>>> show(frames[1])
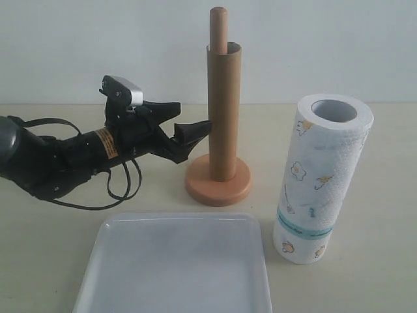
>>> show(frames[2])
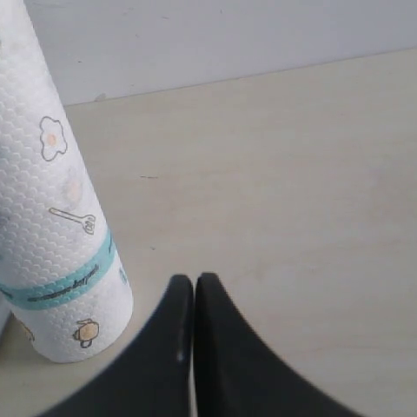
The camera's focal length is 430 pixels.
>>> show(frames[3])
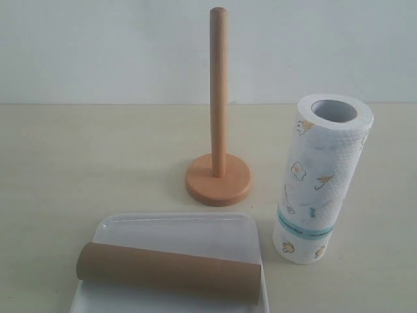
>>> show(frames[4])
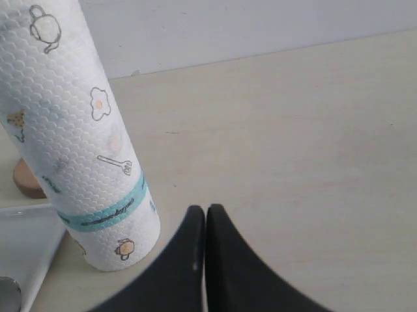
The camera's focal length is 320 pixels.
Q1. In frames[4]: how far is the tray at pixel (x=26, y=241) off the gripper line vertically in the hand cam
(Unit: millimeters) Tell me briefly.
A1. Should be 158 mm down.

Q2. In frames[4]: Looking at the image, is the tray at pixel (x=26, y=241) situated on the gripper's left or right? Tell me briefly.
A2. From what I can see, left.

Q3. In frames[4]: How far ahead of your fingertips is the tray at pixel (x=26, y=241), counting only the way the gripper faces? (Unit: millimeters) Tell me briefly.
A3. 202 mm or so.

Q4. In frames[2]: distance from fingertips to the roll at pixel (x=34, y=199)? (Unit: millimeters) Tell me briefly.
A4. approx 150 mm

